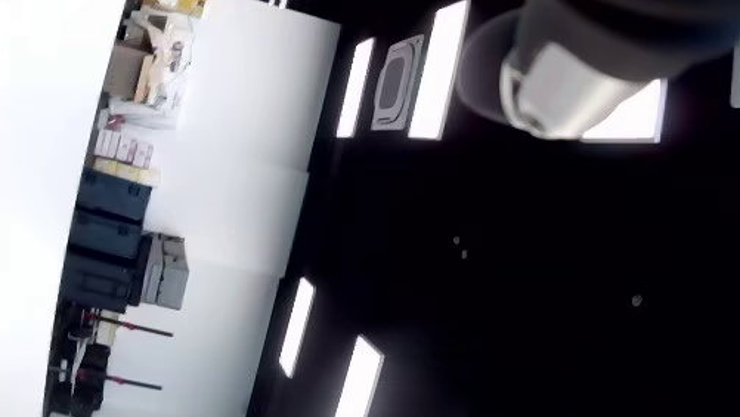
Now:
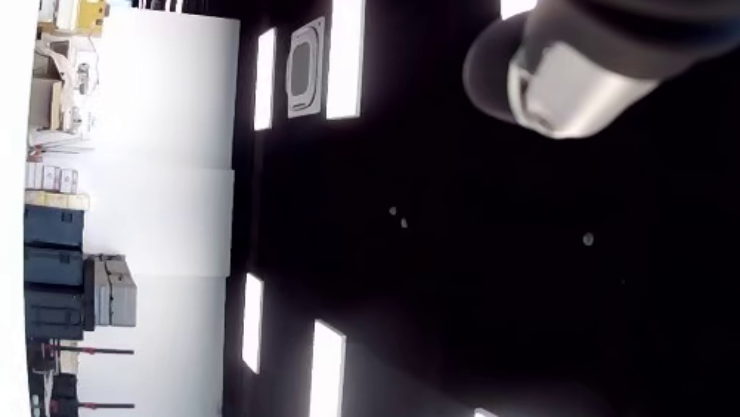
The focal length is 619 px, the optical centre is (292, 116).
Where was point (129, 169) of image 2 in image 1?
[205, 154]
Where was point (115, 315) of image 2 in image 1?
[162, 295]
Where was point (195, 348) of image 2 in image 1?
[235, 341]
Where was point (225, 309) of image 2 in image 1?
[273, 309]
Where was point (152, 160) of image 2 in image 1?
[230, 149]
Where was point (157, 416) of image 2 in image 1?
[182, 402]
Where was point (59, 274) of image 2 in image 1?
[115, 244]
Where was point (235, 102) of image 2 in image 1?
[322, 106]
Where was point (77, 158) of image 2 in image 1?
[156, 134]
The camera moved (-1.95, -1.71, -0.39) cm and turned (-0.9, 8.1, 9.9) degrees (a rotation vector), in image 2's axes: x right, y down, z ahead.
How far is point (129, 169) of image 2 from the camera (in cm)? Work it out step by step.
In image 1: (205, 154)
Lens distortion: small
Without the rotation = (205, 154) rotated by (0.9, -8.1, -9.9) degrees = (121, 168)
Shift in x = 121 - 129 = -8 px, too small to triangulate
Depth by eye ~ 427.5 cm
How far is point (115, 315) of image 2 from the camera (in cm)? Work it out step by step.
In image 1: (162, 295)
Lens distortion: too large to triangulate
Depth by eye ~ 404.1 cm
